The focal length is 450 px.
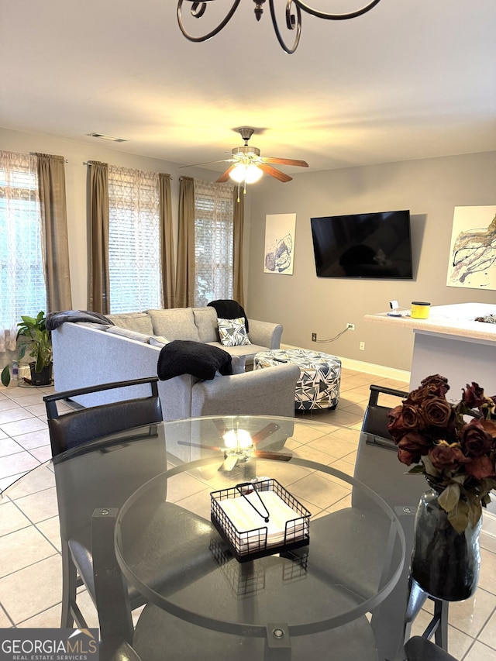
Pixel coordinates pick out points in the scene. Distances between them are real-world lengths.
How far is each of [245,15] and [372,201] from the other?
3.73 meters

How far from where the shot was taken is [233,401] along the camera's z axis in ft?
9.73

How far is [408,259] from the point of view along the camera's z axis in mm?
5289

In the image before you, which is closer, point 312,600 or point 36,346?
point 312,600

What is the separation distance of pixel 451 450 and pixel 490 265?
4.42 m

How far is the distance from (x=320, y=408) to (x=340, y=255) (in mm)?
2501

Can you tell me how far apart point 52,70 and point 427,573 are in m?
3.41

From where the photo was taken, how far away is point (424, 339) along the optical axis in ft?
9.18

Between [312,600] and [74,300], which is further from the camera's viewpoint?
[74,300]

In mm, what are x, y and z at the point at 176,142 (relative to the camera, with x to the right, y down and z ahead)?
(-764, -1998, 4840)

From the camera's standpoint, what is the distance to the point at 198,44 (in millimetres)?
2510

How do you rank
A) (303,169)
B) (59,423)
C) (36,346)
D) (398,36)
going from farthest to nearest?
(303,169) → (36,346) → (398,36) → (59,423)

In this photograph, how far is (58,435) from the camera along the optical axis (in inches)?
66.7

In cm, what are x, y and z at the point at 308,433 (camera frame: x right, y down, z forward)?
(28, 49, 215)

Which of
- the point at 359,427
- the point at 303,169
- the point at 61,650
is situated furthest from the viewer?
the point at 303,169

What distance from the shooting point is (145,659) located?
3.31 feet

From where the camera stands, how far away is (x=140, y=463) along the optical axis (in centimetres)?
179

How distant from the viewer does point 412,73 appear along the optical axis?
2773 mm

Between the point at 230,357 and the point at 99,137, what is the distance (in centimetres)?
318

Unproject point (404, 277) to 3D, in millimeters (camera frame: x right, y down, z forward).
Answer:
(1850, -624, 5383)

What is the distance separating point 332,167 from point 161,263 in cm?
252

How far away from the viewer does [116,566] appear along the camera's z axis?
1.20 m

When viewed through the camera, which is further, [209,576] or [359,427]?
[359,427]
